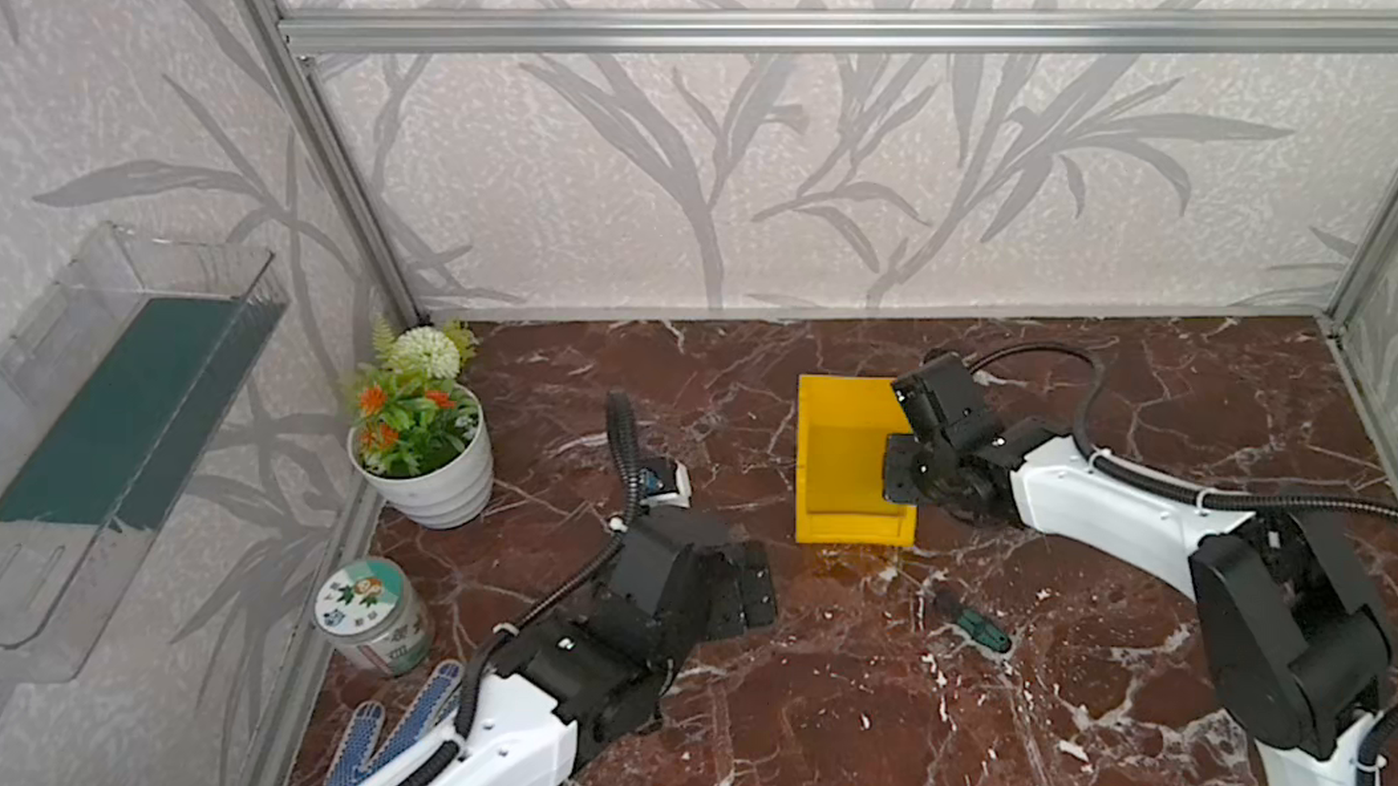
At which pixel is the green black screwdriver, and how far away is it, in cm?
(987, 627), 94.3 cm
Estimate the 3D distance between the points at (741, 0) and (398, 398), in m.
0.51
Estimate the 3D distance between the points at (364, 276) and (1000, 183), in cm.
76.1
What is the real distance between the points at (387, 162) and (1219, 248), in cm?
99.3
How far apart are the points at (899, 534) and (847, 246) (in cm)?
39.1
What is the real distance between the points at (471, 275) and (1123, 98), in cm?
80.6
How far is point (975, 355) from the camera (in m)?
1.20
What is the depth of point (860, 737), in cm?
89.9
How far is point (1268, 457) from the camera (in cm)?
110.6
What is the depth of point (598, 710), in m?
0.57
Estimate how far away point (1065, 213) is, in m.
1.17
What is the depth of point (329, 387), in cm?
108.7
